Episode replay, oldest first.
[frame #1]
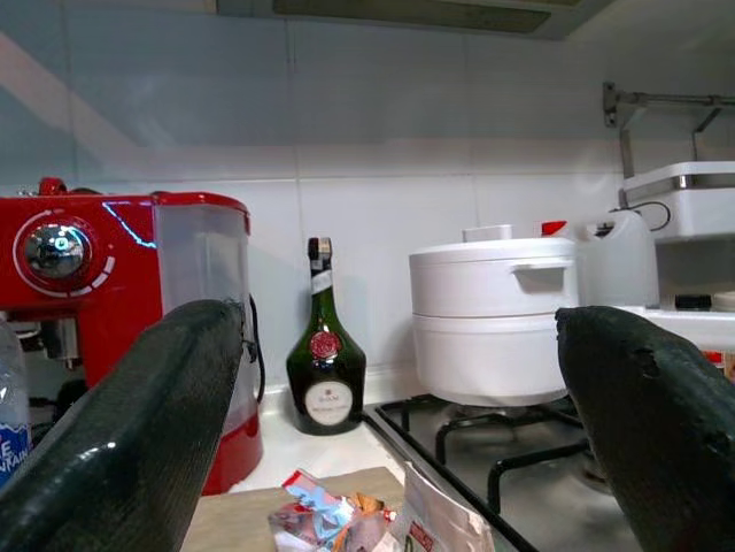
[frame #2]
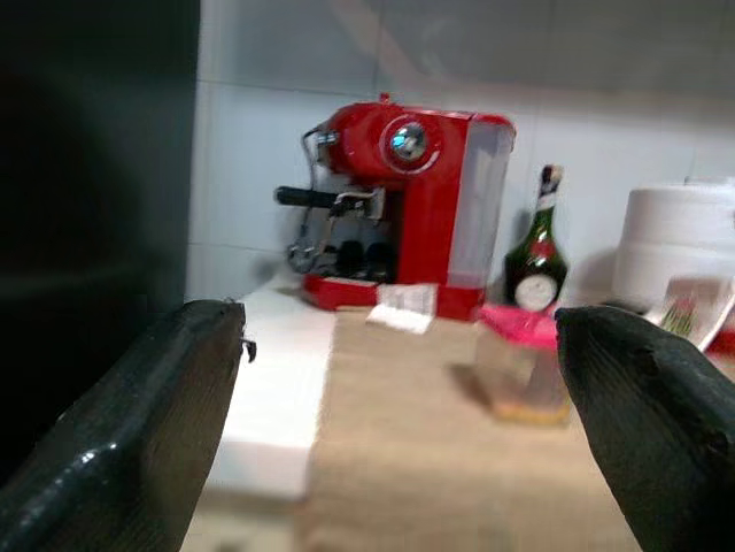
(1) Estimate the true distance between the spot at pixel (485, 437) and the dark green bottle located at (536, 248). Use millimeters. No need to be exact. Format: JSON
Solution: {"result_mm": 476}
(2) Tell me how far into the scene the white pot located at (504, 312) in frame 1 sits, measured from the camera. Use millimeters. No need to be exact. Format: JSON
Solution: {"result_mm": 468}
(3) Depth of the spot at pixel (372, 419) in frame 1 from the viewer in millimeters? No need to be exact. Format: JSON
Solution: {"result_mm": 583}
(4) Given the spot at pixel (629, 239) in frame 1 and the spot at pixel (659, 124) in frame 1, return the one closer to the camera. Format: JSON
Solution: {"result": "spot at pixel (629, 239) in frame 1"}
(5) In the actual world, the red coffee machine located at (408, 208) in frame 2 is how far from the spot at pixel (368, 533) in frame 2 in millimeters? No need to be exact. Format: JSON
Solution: {"result_mm": 415}
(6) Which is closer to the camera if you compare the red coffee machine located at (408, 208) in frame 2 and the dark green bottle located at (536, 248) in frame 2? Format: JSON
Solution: {"result": "red coffee machine"}
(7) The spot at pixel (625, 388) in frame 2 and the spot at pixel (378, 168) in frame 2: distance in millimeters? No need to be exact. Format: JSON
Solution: {"result_mm": 540}
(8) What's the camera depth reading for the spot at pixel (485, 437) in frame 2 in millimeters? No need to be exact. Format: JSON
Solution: {"result_mm": 303}
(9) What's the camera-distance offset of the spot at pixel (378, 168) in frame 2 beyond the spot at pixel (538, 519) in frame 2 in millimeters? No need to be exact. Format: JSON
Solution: {"result_mm": 341}
